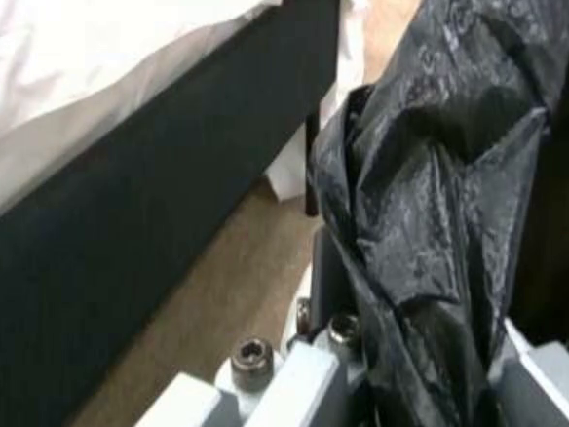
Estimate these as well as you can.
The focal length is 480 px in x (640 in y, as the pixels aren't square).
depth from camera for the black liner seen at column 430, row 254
~9.1 centimetres
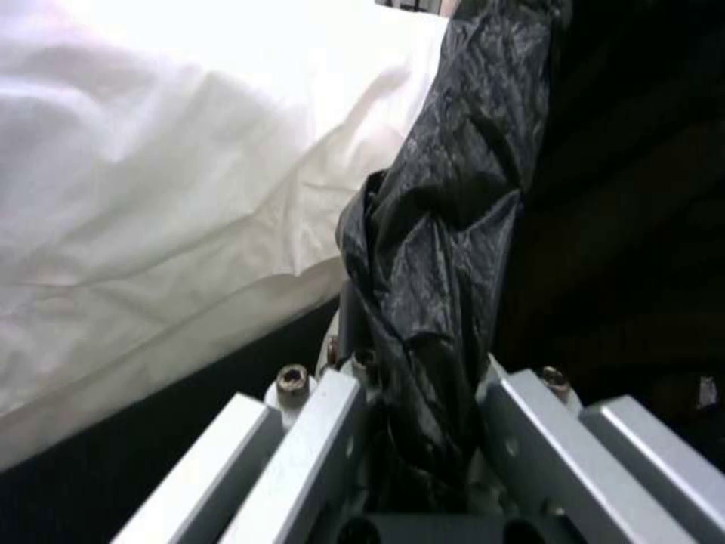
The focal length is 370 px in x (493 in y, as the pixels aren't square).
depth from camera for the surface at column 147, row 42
~22.6 centimetres
